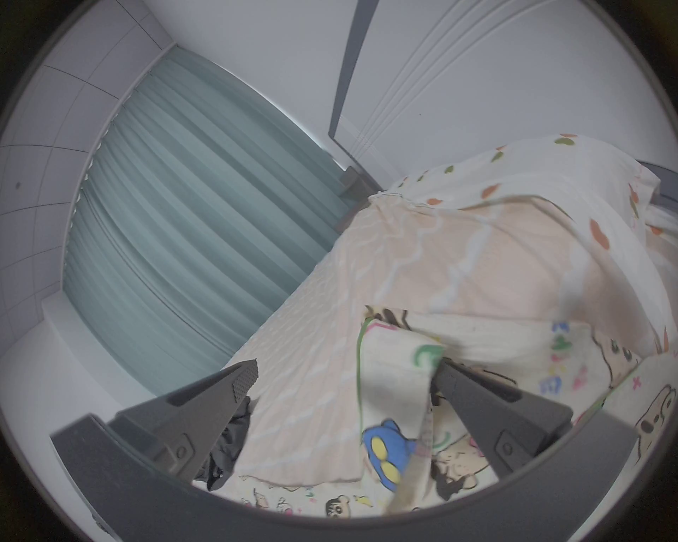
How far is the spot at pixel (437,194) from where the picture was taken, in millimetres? 223 millimetres.
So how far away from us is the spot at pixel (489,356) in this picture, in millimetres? 79 millimetres.
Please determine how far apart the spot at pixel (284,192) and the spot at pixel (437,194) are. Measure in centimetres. 118 centimetres.
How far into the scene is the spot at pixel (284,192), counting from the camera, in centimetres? 119 centimetres.
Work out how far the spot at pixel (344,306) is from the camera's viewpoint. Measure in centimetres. 36 centimetres.
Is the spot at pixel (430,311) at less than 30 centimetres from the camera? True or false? True.
